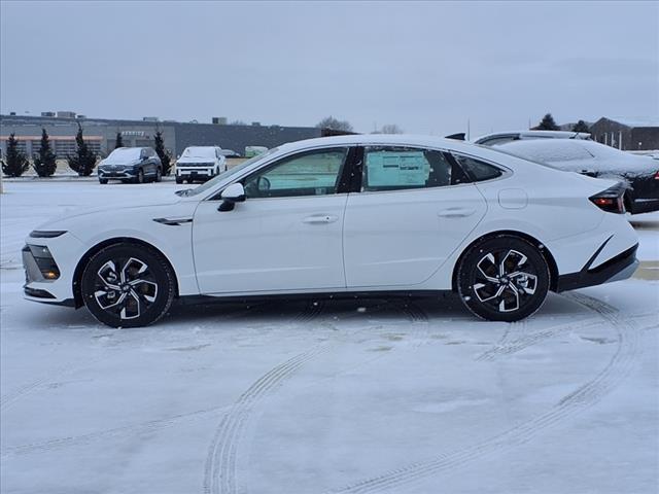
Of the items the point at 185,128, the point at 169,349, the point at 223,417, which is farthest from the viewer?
the point at 185,128

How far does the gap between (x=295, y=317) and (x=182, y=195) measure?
135 centimetres

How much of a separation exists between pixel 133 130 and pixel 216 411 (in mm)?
61077

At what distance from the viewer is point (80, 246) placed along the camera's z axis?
20.1 ft

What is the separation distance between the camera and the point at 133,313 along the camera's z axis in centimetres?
619

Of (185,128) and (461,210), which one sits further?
(185,128)

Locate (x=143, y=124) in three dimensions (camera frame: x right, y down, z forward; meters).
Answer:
(-14.83, -9.82, 63.72)

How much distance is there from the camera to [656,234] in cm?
1138

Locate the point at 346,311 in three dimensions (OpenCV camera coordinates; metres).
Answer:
(0.14, 0.54, 6.73)

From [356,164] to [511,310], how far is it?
164cm

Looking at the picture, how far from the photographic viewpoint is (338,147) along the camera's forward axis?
629cm

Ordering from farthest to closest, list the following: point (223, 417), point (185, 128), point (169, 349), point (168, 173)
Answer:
point (185, 128) → point (168, 173) → point (169, 349) → point (223, 417)

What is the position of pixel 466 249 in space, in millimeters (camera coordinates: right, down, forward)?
(1052, 20, 6113)

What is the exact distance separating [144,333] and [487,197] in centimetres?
282

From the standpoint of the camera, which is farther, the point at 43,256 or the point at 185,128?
the point at 185,128

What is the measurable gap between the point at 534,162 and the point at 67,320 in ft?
13.3

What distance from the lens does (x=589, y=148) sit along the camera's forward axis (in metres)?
11.7

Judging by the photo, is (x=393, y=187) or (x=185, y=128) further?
(x=185, y=128)

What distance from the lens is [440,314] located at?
6.57 meters

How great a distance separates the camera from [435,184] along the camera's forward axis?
6227 millimetres

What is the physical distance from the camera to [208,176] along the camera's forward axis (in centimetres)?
3114

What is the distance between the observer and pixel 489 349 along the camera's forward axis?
543 cm

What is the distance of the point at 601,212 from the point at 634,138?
28.3m
